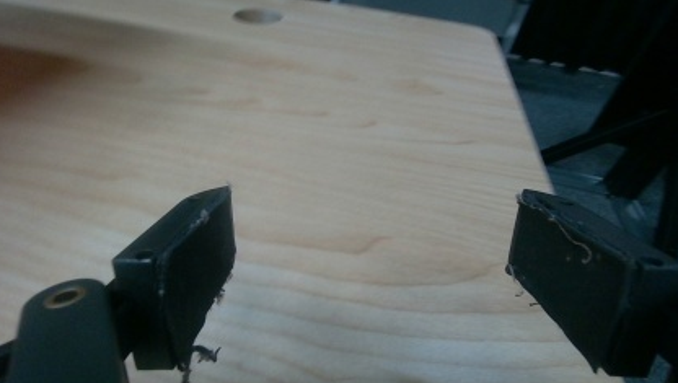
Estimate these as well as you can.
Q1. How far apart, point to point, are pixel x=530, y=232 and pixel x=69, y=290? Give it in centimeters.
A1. 9.8

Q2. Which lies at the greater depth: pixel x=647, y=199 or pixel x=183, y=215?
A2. pixel x=647, y=199

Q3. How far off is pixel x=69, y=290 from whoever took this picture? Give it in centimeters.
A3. 6.1

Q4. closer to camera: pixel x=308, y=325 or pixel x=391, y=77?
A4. pixel x=308, y=325

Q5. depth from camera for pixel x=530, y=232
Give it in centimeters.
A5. 8.7

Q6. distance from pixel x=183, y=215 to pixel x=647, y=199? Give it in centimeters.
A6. 146.4

